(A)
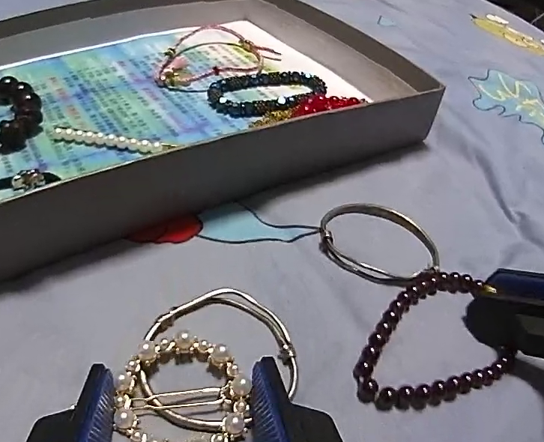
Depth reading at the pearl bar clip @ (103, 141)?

20cm

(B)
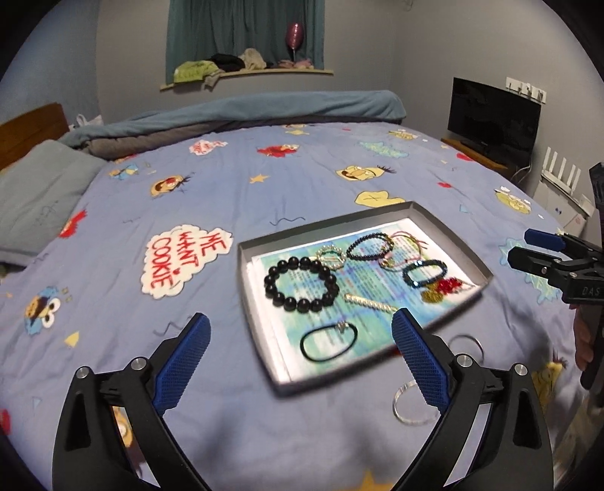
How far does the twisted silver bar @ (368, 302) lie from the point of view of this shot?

25cm

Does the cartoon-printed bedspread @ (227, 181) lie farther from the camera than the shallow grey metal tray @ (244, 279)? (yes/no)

yes

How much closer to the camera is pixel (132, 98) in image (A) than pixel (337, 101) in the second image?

73cm

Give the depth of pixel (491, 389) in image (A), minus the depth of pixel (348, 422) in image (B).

-2cm

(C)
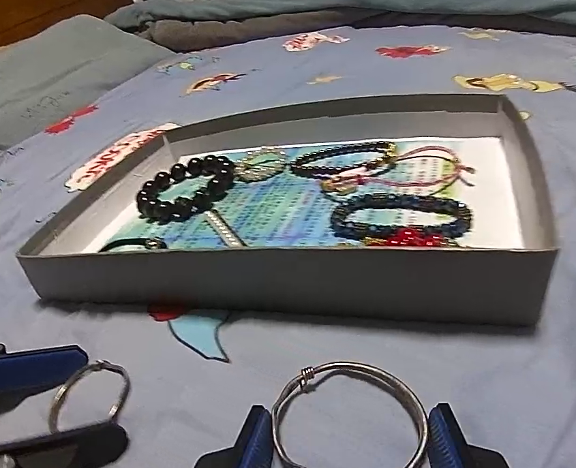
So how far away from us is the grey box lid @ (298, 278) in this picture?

16cm

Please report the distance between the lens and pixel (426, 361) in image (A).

14cm

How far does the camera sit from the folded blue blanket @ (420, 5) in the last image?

93cm

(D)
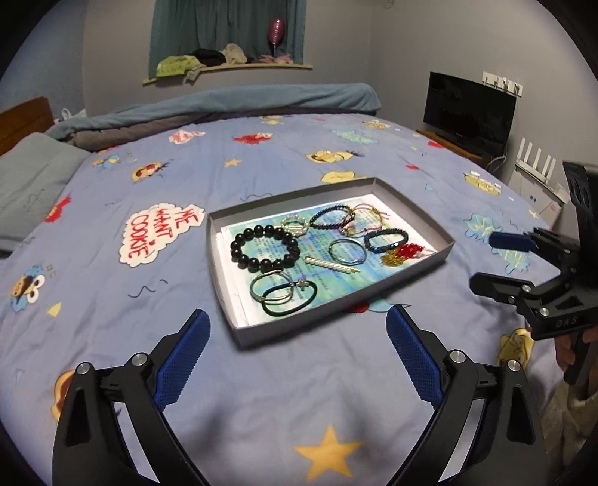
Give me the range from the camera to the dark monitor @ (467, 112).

101cm

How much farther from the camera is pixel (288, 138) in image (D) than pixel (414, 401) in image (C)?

55cm

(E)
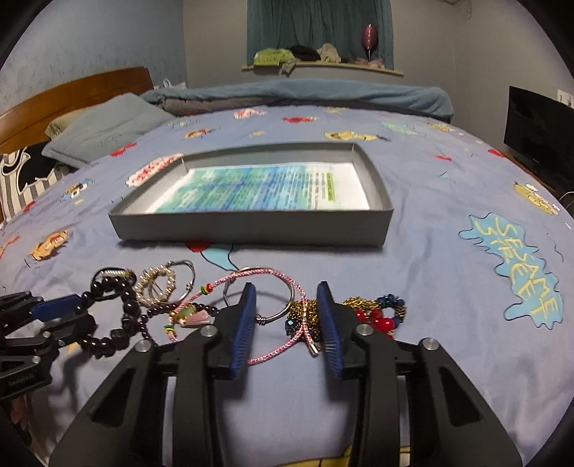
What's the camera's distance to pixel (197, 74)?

180cm

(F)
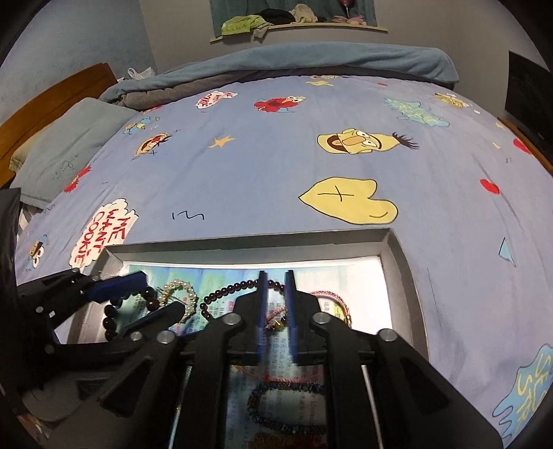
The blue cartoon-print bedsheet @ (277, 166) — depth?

27cm

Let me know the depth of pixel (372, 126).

32cm

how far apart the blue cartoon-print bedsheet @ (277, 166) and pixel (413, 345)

25cm

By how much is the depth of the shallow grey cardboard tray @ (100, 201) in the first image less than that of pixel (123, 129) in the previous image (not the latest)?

57cm

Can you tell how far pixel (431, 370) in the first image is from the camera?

14cm

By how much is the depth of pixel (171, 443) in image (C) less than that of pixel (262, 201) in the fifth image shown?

12cm

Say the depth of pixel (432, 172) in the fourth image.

51cm

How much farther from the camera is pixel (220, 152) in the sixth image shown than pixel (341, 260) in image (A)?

17cm

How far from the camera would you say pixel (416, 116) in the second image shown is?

171cm

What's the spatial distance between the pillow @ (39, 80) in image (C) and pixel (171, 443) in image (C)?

107cm

